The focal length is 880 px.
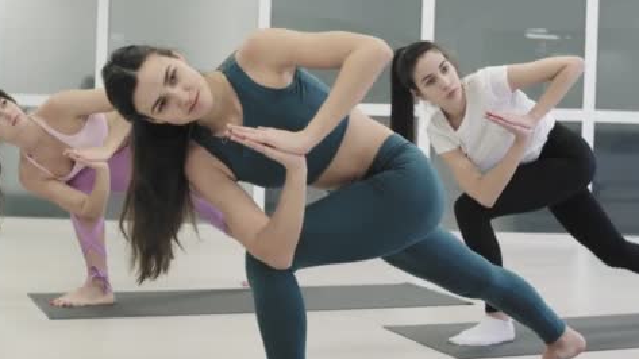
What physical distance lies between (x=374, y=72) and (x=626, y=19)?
5.40m

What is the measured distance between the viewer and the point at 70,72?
6.79 metres

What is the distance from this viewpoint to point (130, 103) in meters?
1.82

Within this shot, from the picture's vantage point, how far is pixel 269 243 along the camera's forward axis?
1783mm

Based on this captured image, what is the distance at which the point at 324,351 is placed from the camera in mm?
2796

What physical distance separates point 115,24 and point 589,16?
3.63 meters

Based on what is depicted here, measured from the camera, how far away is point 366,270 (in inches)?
188

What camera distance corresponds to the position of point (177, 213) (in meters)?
1.95

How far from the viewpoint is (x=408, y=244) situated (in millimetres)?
1982

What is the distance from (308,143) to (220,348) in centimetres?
126

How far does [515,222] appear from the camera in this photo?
6.66 meters

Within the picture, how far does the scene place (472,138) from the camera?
2.75 metres

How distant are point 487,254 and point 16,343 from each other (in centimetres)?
152

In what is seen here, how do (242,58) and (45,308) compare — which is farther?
(45,308)

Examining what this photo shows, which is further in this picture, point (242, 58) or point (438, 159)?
point (438, 159)

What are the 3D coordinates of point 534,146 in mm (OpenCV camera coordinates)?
(717, -110, 2896)

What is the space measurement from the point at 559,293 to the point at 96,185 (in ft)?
7.03

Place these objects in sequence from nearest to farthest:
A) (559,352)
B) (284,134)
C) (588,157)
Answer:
(284,134) < (559,352) < (588,157)

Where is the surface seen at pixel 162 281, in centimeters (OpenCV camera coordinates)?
(-74, 48, 418)

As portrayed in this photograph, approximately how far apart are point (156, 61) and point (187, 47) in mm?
5063

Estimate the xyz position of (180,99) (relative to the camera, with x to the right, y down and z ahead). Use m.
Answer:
(-0.28, -0.16, 1.77)

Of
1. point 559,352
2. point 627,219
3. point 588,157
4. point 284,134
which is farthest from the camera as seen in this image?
point 627,219
